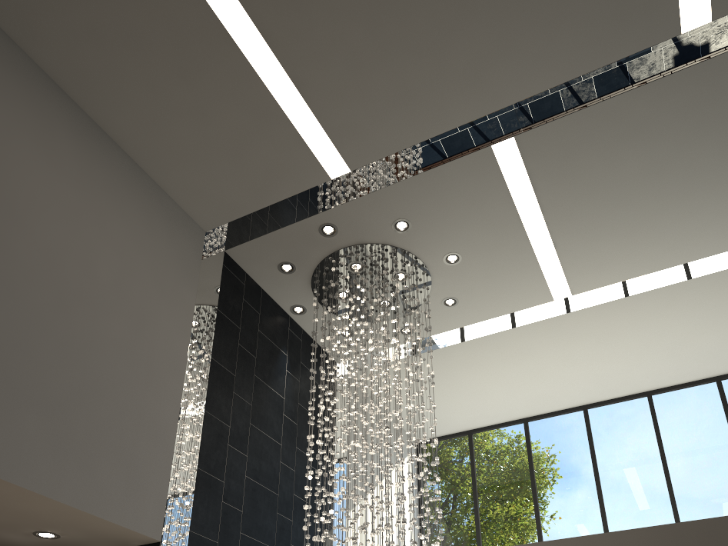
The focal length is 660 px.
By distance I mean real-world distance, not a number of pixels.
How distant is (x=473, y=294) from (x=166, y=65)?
3803mm

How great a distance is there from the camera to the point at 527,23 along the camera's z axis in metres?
5.22

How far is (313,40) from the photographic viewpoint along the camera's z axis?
532 centimetres

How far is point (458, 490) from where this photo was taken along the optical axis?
31.1 feet

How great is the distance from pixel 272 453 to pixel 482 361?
10.6 feet

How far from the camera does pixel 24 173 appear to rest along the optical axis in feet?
16.1

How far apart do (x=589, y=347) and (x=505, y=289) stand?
5.49 feet

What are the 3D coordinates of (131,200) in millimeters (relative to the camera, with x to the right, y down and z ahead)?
(-1963, -586, 5892)

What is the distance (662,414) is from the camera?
881cm

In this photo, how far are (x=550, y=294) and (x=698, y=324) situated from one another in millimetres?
1955

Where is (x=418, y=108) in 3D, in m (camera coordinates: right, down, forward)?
(0.43, -1.27, 5.73)

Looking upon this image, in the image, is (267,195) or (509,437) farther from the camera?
(509,437)

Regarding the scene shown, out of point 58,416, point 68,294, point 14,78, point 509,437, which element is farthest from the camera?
point 509,437

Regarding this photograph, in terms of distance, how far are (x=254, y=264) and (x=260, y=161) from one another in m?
1.33

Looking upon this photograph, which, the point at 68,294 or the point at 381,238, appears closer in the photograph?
the point at 68,294

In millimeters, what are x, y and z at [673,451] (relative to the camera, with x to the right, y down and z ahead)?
(4081, 2306, 8442)

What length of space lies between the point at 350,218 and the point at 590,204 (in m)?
2.25

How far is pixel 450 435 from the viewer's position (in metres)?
10.1

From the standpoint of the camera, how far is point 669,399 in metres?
8.90

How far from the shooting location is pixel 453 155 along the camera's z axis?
608 centimetres

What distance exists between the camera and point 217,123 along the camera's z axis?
19.2ft

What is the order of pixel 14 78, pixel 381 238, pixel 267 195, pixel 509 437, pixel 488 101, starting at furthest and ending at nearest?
1. pixel 509 437
2. pixel 381 238
3. pixel 267 195
4. pixel 488 101
5. pixel 14 78

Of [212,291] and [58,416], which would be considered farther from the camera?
[212,291]
